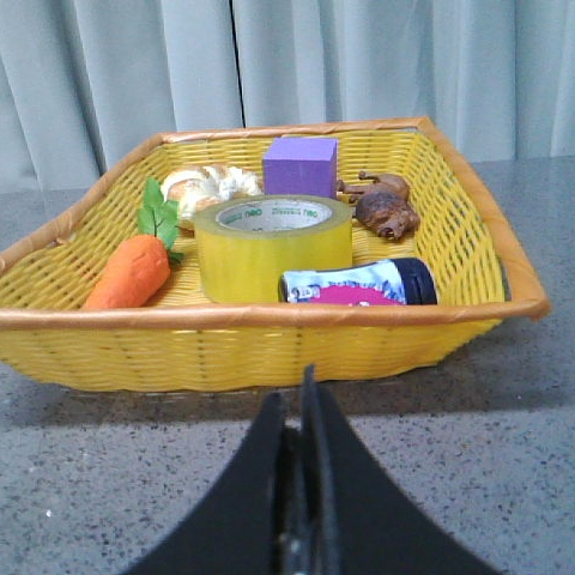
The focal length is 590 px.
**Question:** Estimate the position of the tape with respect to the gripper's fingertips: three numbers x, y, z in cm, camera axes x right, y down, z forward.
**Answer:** [-2.6, -5.3, 24.9]

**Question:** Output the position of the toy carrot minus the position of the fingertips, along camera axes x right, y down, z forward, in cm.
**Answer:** [-10.3, -3.5, 27.8]

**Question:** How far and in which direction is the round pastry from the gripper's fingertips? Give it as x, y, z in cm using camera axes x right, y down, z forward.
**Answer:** [-7.9, -10.7, 39.4]

